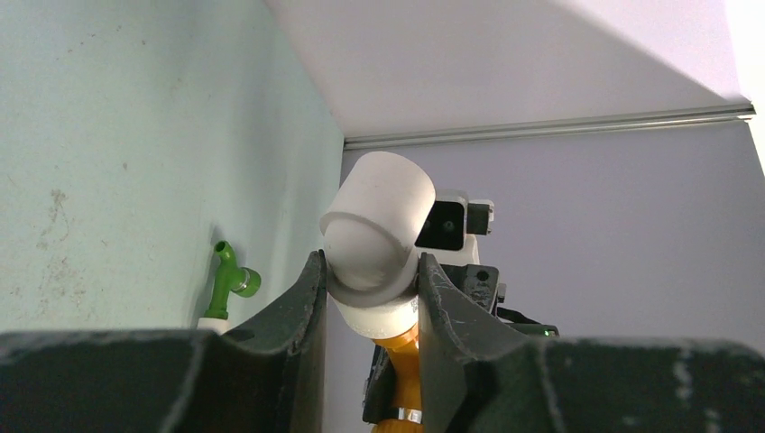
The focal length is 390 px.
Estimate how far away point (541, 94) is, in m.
0.876
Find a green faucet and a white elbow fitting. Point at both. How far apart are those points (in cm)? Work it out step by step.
Green faucet: pixel (237, 280), depth: about 49.7 cm
White elbow fitting: pixel (373, 220), depth: about 12.1 cm
Offset across the image: about 20.2 cm
Depth offset = 49.7 - 12.1 = 37.6 cm
Distance = sqrt(offset across the image^2 + depth offset^2) = sqrt(20.2^2 + 37.6^2) = 42.7 cm
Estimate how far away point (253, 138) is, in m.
0.597
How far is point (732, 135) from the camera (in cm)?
88.7
